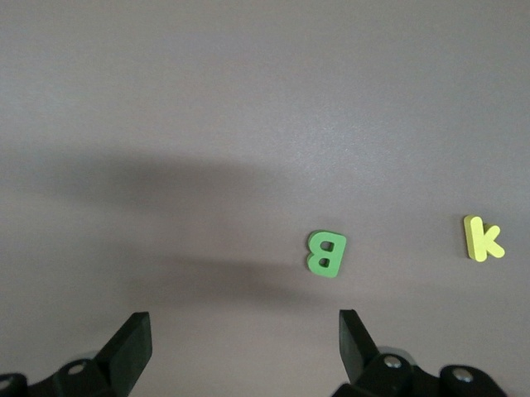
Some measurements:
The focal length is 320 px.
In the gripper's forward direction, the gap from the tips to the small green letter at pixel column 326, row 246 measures 6.6 cm.
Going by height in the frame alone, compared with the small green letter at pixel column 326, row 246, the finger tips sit lower.
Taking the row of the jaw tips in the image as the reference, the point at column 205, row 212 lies above it.
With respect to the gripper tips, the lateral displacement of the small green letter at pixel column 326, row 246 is 5.4 cm to the right.
